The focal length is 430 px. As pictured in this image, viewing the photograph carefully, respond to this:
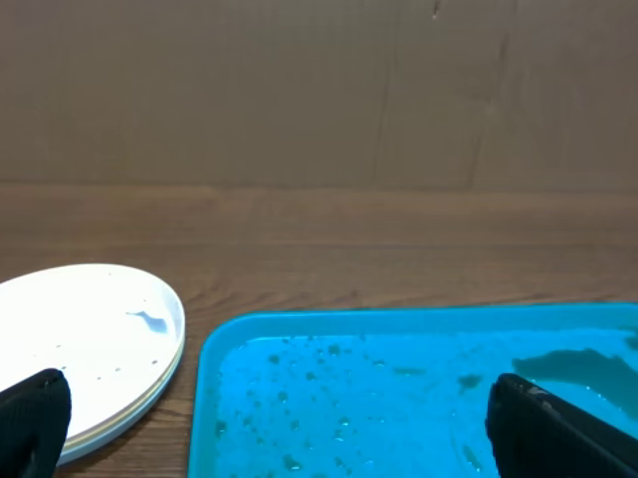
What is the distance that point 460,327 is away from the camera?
37.3 cm

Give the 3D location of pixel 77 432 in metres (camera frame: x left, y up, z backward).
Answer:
(0.135, -0.108, -0.228)

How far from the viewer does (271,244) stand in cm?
47.4

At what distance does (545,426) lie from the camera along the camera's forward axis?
0.263 ft

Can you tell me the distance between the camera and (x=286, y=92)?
0.56m

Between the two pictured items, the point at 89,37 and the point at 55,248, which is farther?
the point at 89,37

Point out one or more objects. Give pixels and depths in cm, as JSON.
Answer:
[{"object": "plain brown wall", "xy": [250, 92], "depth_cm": 55.5}, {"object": "table", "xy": [386, 246], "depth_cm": 49.5}, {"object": "darker puddle", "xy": [584, 372], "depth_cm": 34.3}]

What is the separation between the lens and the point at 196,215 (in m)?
0.52

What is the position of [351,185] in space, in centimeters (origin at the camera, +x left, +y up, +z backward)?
(-4.5, 7.8, -63.5)

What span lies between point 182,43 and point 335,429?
1.543 ft

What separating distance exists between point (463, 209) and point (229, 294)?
0.35m

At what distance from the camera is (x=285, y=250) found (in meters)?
0.47

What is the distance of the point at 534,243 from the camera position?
526mm

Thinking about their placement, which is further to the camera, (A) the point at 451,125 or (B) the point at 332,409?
(A) the point at 451,125

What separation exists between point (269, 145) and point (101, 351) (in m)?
0.37

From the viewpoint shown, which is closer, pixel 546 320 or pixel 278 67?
pixel 546 320

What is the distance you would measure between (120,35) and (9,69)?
148 mm

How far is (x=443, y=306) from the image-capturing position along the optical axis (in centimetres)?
40.7
